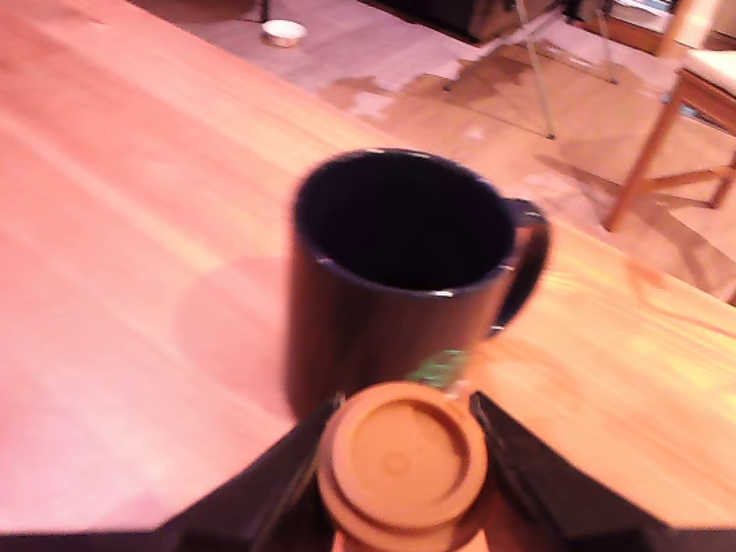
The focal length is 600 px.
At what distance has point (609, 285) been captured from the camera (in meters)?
0.34

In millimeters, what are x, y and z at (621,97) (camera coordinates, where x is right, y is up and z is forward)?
(966, 682, 2308)

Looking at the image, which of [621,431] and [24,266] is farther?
[24,266]

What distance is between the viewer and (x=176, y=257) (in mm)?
314

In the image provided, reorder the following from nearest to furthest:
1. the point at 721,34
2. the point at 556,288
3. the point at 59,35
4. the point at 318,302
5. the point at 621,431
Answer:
1. the point at 318,302
2. the point at 621,431
3. the point at 556,288
4. the point at 59,35
5. the point at 721,34

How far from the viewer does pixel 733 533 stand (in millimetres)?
53

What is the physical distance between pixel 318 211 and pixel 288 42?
7.291 feet

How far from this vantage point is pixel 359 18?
254.9 cm

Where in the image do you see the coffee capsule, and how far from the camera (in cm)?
(403, 461), 10.0 cm

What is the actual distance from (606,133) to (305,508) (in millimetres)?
2215

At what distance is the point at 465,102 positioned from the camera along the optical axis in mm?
2116

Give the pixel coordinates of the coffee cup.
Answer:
(396, 280)

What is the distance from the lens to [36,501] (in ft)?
0.71

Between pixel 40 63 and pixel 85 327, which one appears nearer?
pixel 85 327

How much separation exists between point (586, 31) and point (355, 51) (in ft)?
3.84

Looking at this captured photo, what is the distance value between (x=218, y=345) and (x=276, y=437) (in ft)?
0.18

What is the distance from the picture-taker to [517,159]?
189.0 cm

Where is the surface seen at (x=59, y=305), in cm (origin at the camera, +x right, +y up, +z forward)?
(-14.1, -1.4, 28.3)

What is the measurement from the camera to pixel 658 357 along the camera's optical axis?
0.30m
